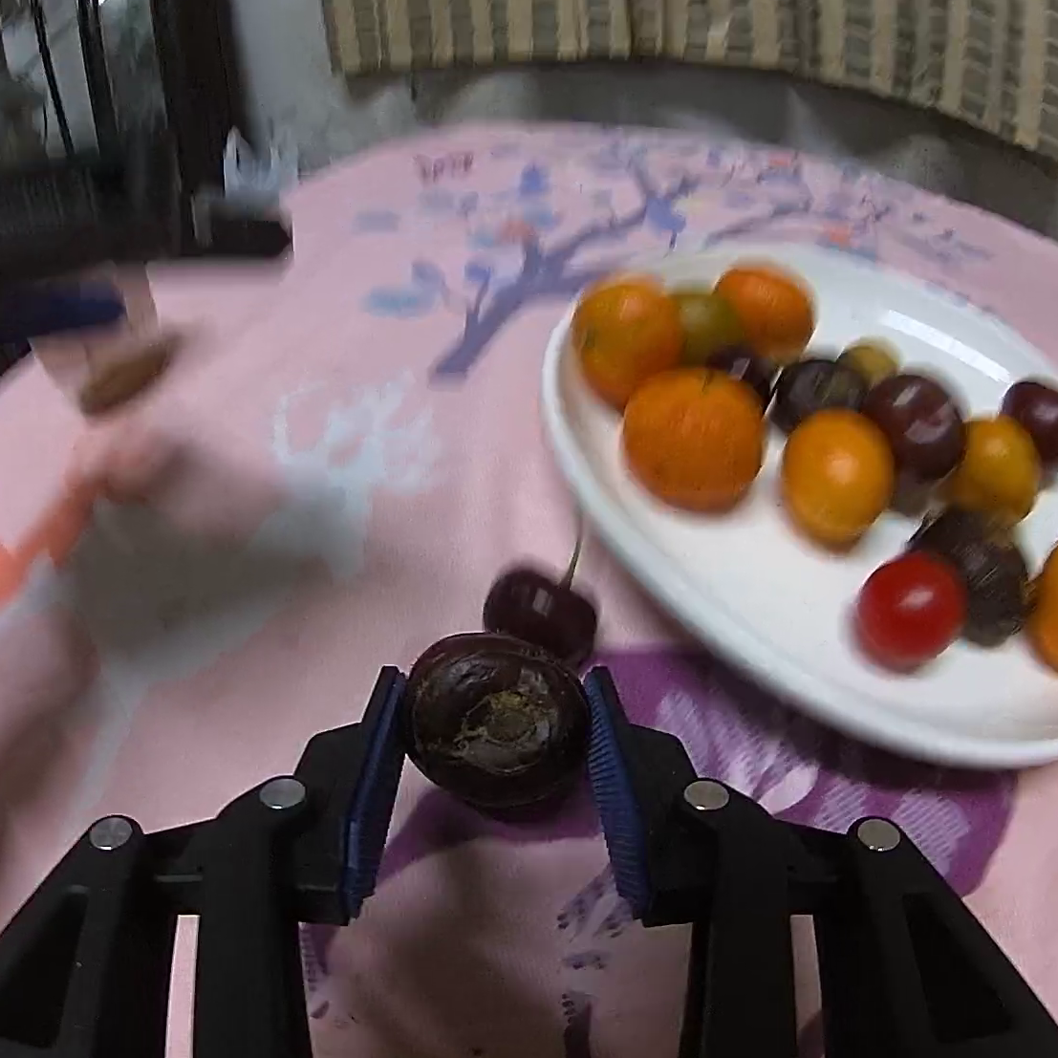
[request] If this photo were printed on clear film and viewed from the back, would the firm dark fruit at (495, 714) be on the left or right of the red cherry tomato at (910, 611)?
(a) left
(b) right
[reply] (b) right
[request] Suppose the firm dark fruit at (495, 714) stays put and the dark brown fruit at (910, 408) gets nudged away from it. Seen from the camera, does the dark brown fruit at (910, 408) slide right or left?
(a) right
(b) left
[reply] (a) right
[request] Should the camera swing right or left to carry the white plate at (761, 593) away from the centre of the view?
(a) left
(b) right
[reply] (a) left
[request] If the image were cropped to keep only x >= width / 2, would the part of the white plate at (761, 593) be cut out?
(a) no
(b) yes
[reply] (a) no
